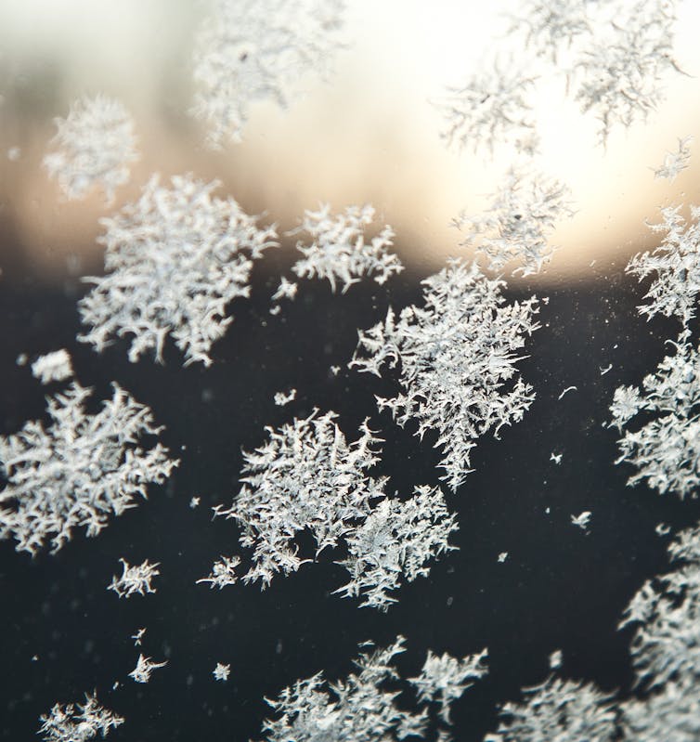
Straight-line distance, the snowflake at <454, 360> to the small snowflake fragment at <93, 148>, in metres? roughly 0.022 m
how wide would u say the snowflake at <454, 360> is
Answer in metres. roughly 0.010 m
